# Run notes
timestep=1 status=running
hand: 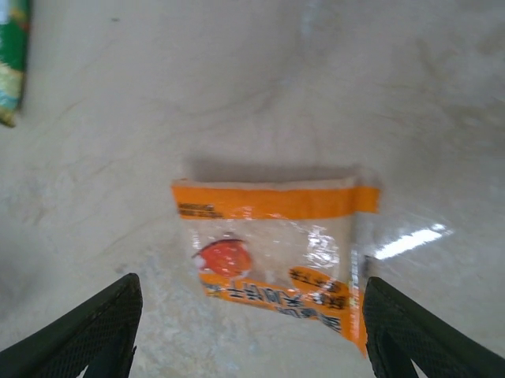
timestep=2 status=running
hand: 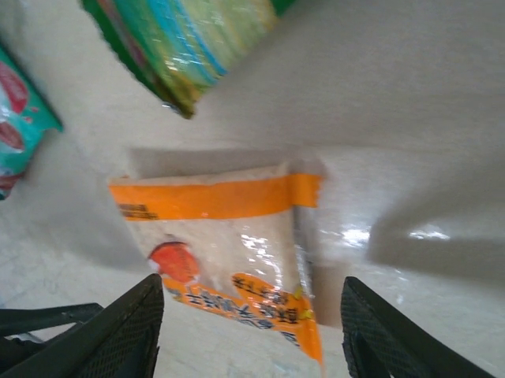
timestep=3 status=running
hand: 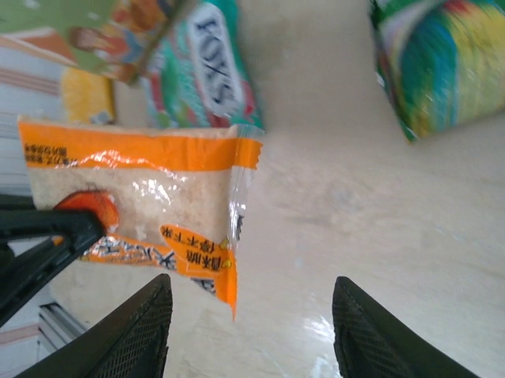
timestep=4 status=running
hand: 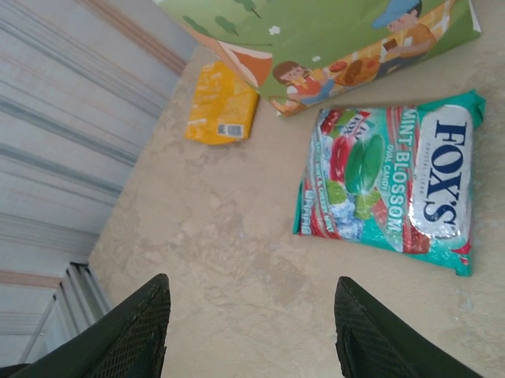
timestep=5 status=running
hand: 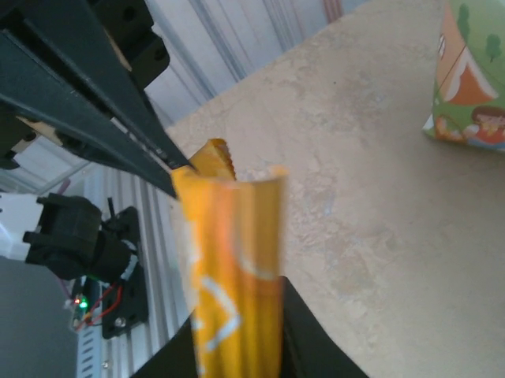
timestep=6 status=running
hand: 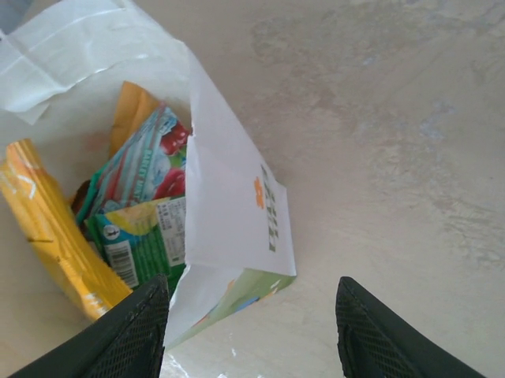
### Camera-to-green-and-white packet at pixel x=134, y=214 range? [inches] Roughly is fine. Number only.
9

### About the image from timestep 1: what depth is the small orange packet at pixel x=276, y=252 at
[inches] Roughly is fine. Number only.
6

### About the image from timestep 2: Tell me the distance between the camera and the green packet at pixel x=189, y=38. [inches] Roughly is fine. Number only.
3

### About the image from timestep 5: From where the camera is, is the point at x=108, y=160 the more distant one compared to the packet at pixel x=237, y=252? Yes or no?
Yes.

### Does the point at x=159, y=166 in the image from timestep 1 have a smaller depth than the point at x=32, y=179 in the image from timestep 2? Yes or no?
Yes.

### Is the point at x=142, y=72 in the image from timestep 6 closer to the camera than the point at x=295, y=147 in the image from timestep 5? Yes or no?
Yes.

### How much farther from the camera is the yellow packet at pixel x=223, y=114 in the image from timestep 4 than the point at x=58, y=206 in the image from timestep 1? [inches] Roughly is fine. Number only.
8

